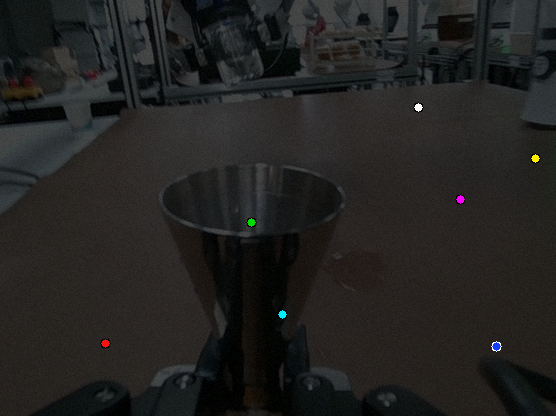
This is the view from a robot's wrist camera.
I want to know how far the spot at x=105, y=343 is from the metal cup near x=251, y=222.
29 cm
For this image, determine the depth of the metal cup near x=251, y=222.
12 cm
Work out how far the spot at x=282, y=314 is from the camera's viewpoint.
11 cm
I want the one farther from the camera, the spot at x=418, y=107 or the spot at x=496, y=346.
The spot at x=418, y=107
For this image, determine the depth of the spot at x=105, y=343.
36 cm
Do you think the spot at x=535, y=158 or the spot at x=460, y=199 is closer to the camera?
The spot at x=460, y=199
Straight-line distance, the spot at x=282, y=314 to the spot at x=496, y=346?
28 cm
